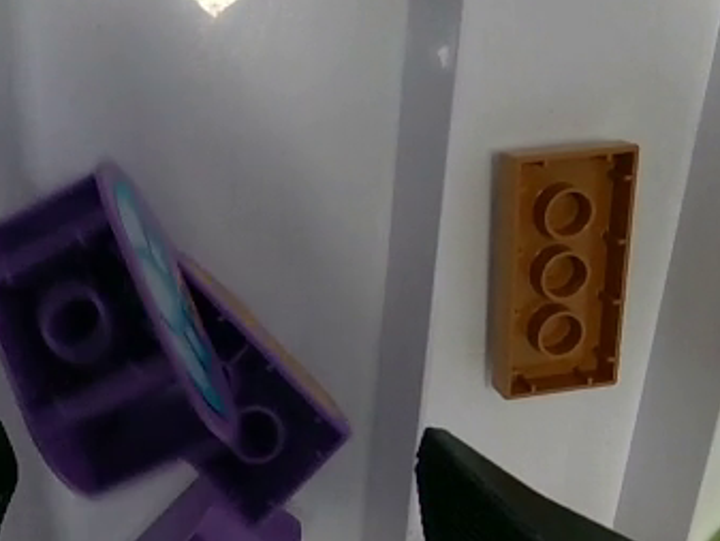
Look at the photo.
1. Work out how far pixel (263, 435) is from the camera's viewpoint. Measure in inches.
Roughly 7.9 in.
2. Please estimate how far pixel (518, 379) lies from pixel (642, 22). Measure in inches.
It comes to 3.7 in.
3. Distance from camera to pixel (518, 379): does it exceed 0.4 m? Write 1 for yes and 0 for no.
0
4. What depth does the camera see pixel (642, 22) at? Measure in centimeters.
Around 21.8 cm.
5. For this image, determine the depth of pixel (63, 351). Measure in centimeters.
Roughly 15.8 cm.
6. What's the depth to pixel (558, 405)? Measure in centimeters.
Depth: 24.5 cm.
